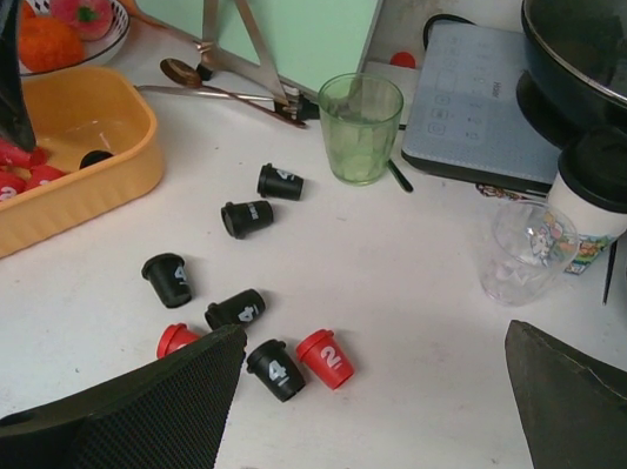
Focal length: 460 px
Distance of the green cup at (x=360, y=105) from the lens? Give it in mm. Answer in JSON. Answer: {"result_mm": 486}
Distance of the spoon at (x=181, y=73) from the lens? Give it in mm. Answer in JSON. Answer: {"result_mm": 568}
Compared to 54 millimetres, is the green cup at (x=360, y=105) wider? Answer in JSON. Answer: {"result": true}
